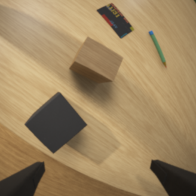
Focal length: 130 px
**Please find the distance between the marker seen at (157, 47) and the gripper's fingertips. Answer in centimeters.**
31.6 cm.

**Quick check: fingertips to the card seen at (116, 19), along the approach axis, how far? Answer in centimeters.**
17.5 cm.

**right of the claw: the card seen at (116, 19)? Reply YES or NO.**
YES.

